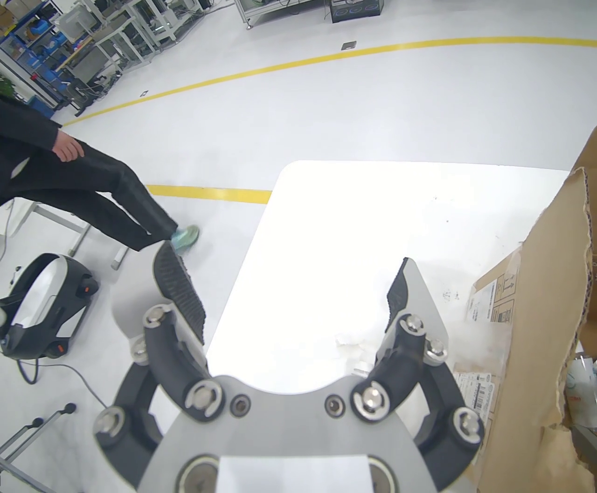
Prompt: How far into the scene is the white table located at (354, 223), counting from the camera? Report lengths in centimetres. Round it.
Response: About 46 centimetres.

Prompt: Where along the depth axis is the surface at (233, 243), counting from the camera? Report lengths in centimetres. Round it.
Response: The camera is 132 centimetres from the surface at (233, 243).

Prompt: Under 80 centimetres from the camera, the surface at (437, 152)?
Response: no

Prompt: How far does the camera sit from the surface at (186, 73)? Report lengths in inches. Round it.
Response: Close to 103 inches.

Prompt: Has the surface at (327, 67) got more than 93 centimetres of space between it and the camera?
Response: yes

